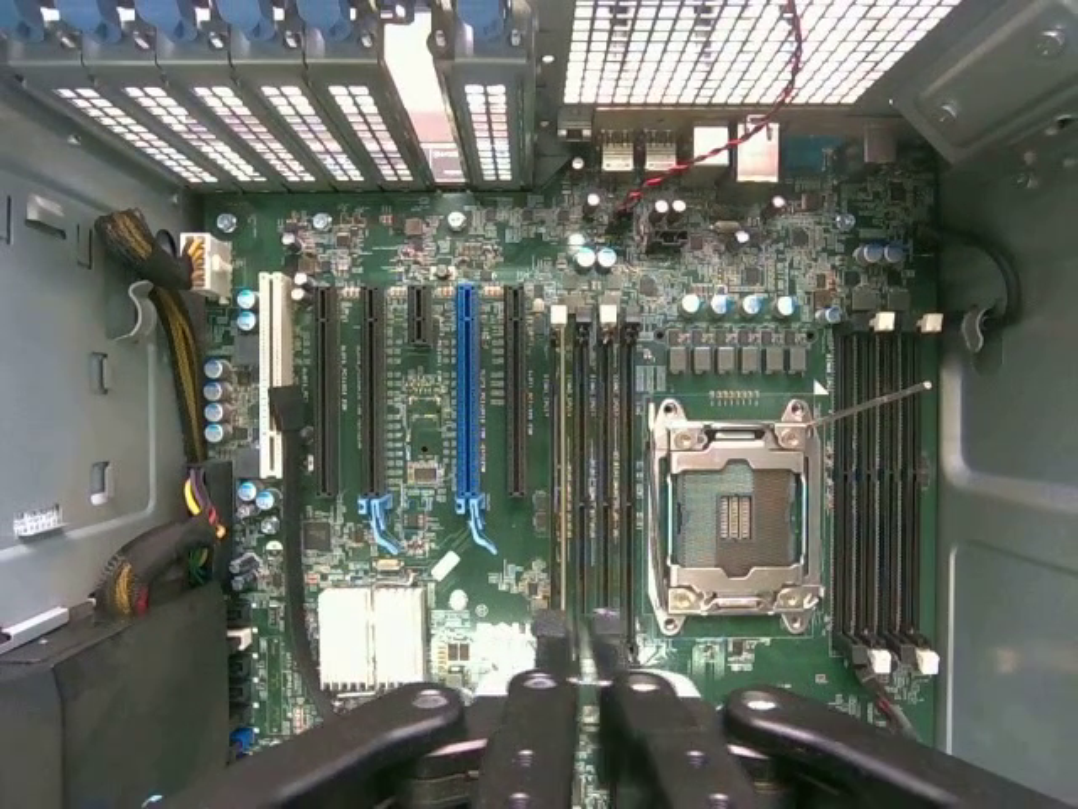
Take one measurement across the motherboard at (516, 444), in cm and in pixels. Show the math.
Actual size ≈ 32.0 cm
Edges: (213, 448), (936, 439)
Size in the image = √((936 - 213)² + (448 - 439)²) = 723 px
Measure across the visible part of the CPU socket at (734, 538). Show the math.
Actual size ≈ 8.4 cm
Edges: (733, 421), (735, 615)
Size in the image = √((735 - 733)² + (615 - 421)²) = 194 px
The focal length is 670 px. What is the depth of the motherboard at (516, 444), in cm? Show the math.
Distance = focal length · actual size / size in the image = 670 · 32.0 / 723 = 29.7 cm
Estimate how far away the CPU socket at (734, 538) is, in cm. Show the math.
Distance = focal length · actual size / size in the image = 670 · 8.4 / 194 = 29.0 cm
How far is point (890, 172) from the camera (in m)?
0.292
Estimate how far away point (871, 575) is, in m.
0.289
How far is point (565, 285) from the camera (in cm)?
29.0
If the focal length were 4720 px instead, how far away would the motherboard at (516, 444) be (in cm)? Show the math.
Distance = focal length · actual size / size in the image = 4720 · 32.0 / 723 = 208.9 cm
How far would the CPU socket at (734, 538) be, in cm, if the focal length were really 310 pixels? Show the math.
Distance = focal length · actual size / size in the image = 310 · 8.4 / 194 = 13.4 cm
